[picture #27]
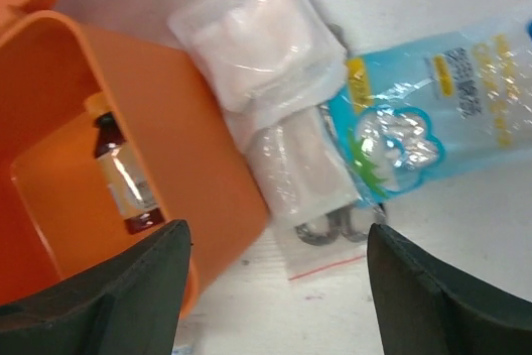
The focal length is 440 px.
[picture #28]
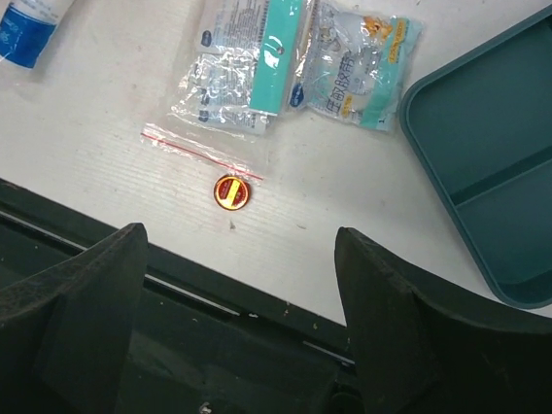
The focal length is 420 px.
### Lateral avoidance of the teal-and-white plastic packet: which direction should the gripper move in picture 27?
left

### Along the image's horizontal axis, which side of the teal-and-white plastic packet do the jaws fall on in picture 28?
left

